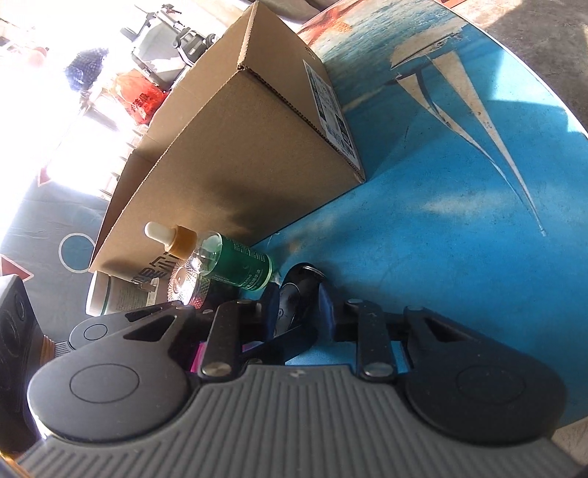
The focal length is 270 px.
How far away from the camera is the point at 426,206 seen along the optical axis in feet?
0.501

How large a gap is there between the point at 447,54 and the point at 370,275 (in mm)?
200

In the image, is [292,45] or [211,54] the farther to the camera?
[211,54]

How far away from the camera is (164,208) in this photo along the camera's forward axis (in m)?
0.188

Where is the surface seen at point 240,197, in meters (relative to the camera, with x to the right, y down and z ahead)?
(-0.041, -0.018, 0.189)

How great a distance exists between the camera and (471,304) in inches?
4.47

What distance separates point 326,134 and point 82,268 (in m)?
1.479

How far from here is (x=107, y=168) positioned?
1465mm

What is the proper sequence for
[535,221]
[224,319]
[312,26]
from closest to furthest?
1. [224,319]
2. [535,221]
3. [312,26]

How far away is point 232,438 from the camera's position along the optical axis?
3.6cm

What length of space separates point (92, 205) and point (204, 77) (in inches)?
55.47

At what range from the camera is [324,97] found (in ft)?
0.666

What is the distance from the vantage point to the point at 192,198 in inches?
7.22

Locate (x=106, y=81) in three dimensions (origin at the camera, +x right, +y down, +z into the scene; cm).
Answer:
(-150.3, -111.4, 155.4)

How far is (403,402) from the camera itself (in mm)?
45

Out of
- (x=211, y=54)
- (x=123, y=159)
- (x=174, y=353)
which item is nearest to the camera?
(x=174, y=353)

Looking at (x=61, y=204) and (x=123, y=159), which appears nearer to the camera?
(x=61, y=204)

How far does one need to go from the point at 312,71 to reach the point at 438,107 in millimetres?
117

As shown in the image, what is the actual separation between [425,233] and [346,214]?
0.200 feet

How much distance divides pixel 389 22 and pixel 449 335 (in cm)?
34.3

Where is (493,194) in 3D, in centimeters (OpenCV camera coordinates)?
(10.8, -1.6, 12.5)

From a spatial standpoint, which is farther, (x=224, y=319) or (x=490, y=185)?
(x=490, y=185)

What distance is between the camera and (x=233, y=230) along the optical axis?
0.732ft
